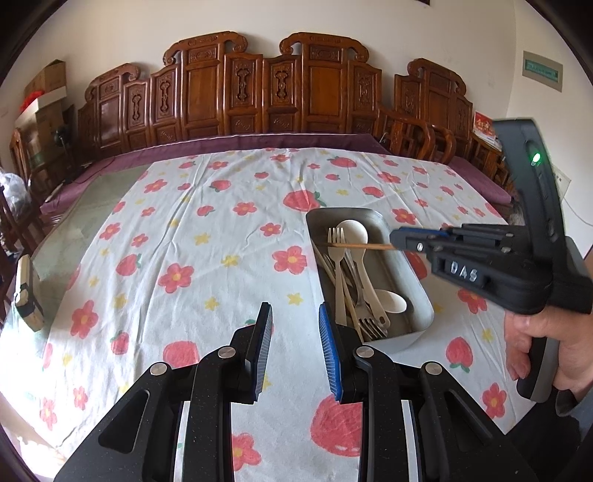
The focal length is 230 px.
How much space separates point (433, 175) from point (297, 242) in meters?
0.571

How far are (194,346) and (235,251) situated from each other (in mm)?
157

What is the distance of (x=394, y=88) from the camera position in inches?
41.17

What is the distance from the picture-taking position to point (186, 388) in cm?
6.6

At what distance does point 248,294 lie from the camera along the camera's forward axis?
0.284 meters

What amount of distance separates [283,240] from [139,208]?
0.345 metres

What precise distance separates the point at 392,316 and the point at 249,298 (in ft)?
0.604

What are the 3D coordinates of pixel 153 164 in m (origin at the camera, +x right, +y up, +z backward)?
(-0.462, 0.287, -0.597)

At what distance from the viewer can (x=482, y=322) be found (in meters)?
0.251

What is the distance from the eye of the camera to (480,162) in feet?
3.672

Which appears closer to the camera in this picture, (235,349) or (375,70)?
(235,349)

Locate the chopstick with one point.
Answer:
[361,246]

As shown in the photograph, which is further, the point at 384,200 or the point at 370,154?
the point at 370,154

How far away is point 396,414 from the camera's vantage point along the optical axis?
48mm

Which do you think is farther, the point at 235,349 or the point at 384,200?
the point at 384,200

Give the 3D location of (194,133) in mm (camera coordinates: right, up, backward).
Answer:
(-598, 694, -1107)

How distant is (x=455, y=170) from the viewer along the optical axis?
36.29 inches

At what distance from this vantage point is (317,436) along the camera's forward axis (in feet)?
0.546
